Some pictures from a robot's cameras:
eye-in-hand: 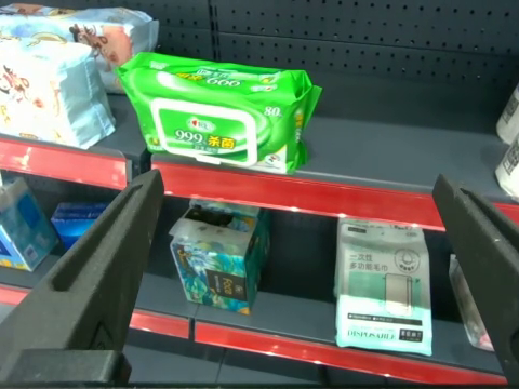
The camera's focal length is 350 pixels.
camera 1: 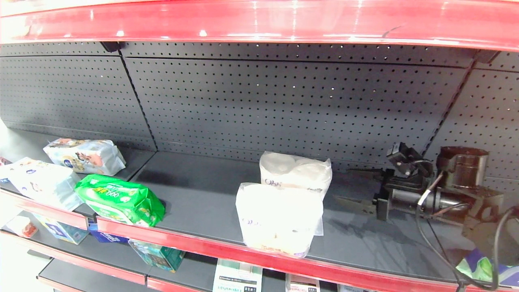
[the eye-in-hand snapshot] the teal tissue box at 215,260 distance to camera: 26.6 inches
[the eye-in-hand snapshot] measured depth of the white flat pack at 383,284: 26.7 inches
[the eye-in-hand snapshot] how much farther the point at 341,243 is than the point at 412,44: 6.5 inches
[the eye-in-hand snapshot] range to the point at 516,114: 17.0 inches
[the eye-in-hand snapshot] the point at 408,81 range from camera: 22.6 inches
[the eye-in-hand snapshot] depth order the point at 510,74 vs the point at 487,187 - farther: the point at 510,74
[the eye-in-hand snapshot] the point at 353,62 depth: 23.7 inches
